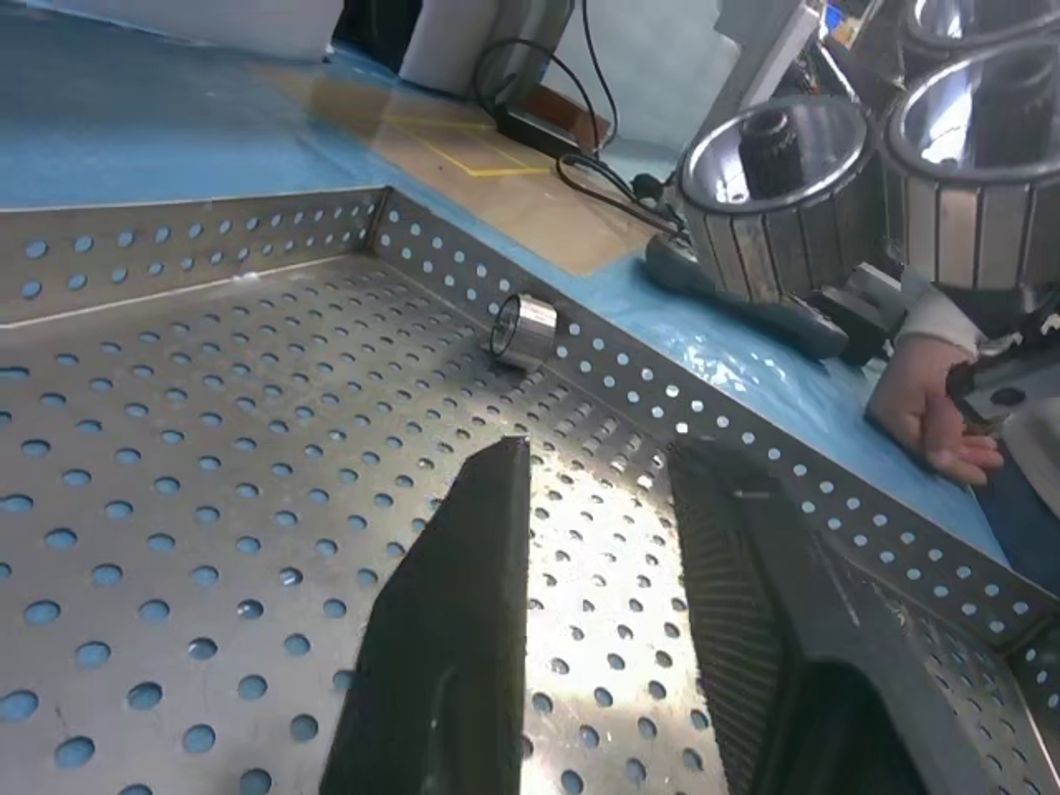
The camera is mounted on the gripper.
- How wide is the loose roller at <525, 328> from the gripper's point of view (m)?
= 0.033
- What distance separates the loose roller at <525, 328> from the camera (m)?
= 0.305
